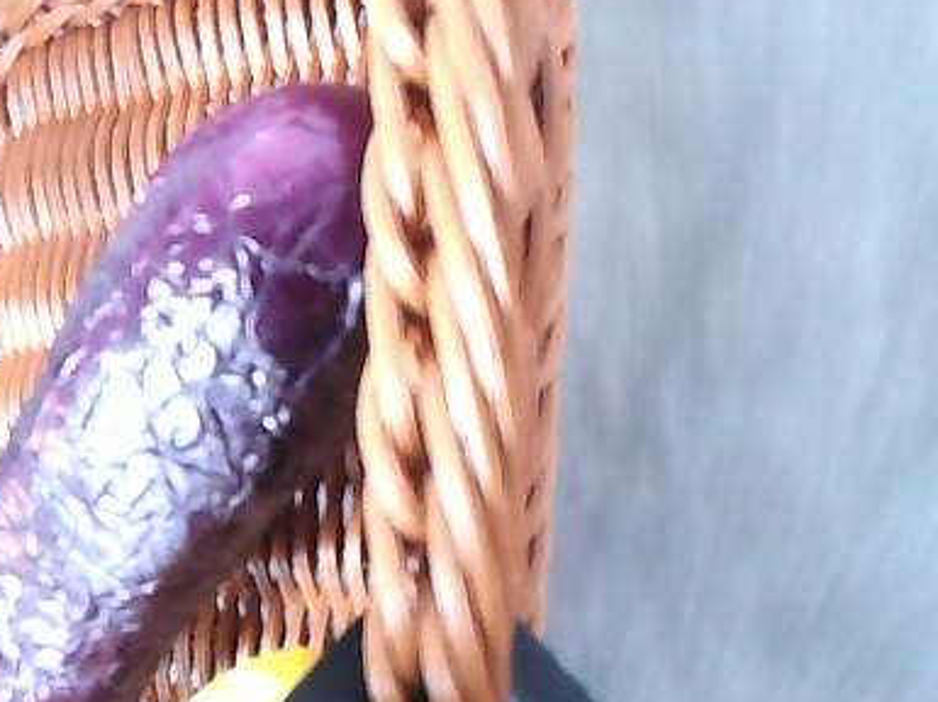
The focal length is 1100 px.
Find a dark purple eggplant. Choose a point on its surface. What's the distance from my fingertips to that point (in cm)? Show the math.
Where the fingertips would meet: pixel (449, 625), depth ≈ 13.4 cm
Dark purple eggplant: pixel (142, 493), depth ≈ 16.2 cm
Ahead = object depth - fingertip depth = 16.2 - 13.4 = 2.8 cm
Right of the fingertips ≈ -4.5 cm
Down from the fingertips ≈ -1.4 cm
Distance = √(ahead² + right² + down²) = √(2.8² + (-4.5)² + (-1.4)²) = 5.5 cm
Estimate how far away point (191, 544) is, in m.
0.166
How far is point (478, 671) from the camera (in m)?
0.100
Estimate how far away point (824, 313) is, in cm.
20.3
